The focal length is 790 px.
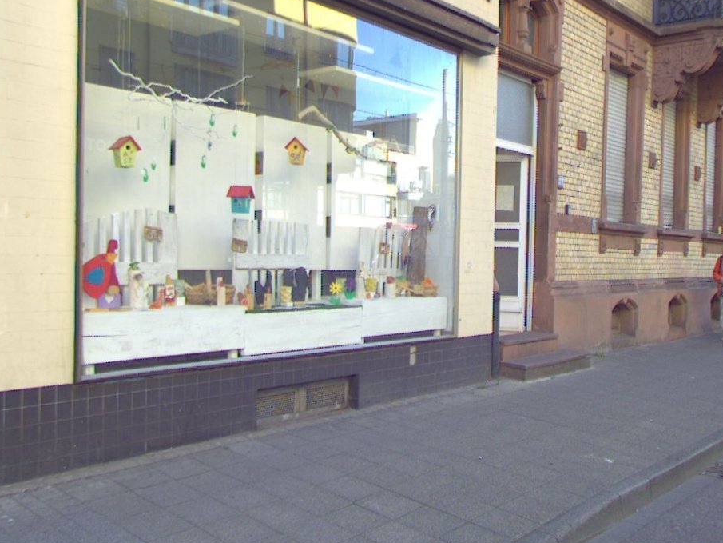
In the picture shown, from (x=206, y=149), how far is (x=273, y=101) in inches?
157

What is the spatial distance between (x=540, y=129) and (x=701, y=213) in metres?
5.70

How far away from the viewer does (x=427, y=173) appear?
7946mm

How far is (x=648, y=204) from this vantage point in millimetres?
11987

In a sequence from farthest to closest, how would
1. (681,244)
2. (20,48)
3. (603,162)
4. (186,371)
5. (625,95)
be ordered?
(681,244) → (625,95) → (603,162) → (186,371) → (20,48)

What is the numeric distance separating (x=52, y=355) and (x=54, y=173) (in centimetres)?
101

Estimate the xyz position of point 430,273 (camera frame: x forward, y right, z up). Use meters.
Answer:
(7.91, 0.69, -0.01)

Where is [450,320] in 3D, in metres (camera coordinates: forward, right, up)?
(7.76, 0.86, -0.46)

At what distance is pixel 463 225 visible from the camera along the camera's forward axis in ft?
25.7

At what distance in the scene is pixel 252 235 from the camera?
21.0 feet

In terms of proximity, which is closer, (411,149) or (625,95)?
(411,149)

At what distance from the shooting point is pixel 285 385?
613 centimetres

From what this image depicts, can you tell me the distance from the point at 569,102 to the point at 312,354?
5.42m

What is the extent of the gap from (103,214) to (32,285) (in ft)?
3.35

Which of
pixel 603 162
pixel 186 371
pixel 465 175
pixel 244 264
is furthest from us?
pixel 603 162

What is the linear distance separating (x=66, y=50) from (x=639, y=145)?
30.2ft

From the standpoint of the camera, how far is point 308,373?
6131 mm

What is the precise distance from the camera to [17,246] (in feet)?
14.4

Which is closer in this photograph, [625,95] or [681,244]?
[625,95]

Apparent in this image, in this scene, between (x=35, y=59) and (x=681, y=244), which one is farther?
(x=681, y=244)

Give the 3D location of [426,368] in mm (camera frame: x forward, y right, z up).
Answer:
(7317, 599, -855)

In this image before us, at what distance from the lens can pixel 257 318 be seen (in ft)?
19.1

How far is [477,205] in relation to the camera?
798 cm
